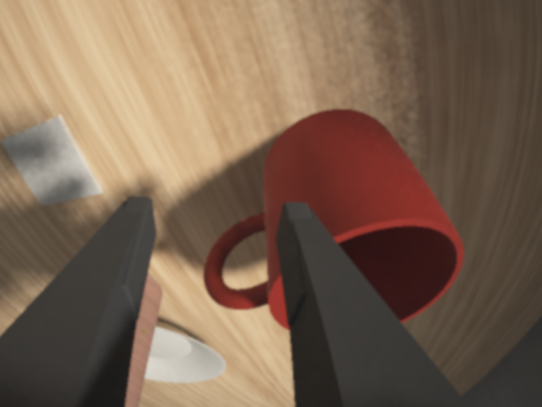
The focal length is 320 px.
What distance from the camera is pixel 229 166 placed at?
0.169 meters

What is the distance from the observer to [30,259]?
0.726 feet

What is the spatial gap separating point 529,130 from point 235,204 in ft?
0.680

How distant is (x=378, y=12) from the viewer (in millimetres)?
119

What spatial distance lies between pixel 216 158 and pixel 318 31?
0.083m

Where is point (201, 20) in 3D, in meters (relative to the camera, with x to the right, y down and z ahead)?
(-0.028, -0.079, 0.118)

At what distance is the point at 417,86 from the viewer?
14.4 cm

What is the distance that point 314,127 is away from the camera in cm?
14.1

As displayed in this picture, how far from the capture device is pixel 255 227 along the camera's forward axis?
167 mm

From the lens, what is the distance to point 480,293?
294 mm

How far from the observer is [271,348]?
0.326m

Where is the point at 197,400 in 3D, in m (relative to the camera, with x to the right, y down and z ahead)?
(-0.120, 0.371, 0.498)

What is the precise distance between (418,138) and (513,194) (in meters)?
0.119
